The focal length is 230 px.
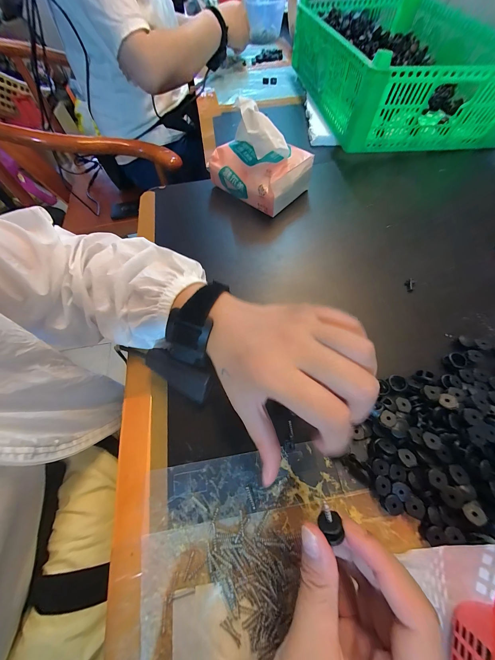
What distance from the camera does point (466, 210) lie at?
1.120 feet

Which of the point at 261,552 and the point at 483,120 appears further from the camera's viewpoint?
the point at 483,120

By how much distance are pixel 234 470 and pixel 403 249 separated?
34.1 cm

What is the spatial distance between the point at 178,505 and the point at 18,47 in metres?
1.231

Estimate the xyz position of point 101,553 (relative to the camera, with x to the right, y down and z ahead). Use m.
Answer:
(-0.157, 0.241, 0.244)

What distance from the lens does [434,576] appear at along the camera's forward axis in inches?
6.27

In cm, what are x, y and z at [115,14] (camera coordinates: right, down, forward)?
(-26.1, -62.4, 44.7)

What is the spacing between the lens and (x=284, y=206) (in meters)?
0.350

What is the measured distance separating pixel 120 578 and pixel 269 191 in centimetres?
43.2

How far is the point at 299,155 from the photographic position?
0.321m

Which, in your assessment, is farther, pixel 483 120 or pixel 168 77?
pixel 168 77

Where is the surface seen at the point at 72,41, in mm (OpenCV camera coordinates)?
(-424, -700, 549)

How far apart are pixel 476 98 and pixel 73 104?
2.016m

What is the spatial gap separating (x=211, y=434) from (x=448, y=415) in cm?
20.8

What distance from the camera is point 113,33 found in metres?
0.473

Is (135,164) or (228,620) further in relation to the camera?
(135,164)

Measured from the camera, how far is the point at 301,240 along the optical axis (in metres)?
0.318

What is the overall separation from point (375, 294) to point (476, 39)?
0.589 m

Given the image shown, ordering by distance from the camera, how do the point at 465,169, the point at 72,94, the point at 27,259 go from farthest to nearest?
1. the point at 72,94
2. the point at 465,169
3. the point at 27,259

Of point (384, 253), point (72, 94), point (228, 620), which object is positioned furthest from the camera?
point (72, 94)

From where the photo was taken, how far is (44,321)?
0.769 ft

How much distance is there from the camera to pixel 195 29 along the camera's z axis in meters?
0.508

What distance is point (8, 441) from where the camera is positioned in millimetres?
174
